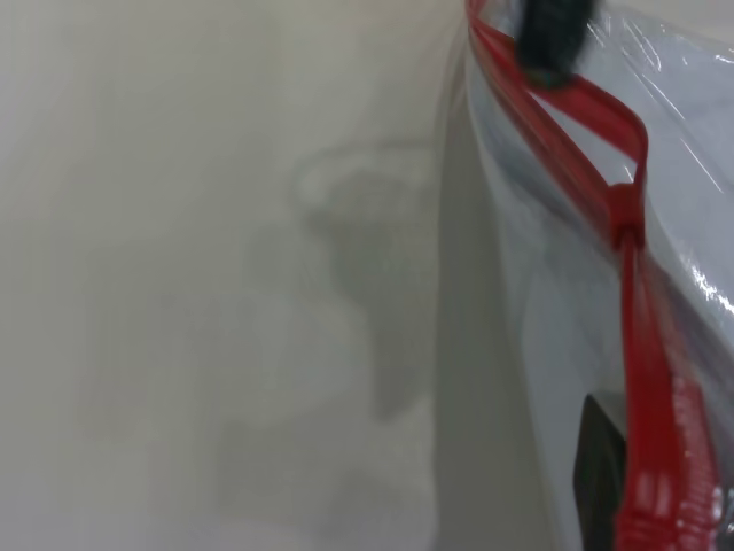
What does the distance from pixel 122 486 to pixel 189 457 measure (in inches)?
0.85

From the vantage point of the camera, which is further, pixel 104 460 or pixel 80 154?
pixel 80 154

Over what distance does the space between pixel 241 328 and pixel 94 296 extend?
0.056 m

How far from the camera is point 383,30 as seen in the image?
0.334 meters

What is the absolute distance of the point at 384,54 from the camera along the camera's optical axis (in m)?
0.325

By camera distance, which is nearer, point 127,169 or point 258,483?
point 258,483

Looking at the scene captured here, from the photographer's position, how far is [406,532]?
0.702 ft

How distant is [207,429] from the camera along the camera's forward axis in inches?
9.07

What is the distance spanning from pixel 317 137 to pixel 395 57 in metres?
0.059

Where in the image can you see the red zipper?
[624,299]

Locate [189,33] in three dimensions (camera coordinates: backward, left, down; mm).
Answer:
(-332, 87, -117)

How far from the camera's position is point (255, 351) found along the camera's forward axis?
9.69 inches

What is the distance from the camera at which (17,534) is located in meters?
0.213

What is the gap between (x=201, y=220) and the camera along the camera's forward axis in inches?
10.89

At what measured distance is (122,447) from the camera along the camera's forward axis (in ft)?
0.747

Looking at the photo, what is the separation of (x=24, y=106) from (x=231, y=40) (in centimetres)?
9.5

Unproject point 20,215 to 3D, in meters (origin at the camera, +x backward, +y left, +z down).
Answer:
(-0.277, 0.139, -0.027)
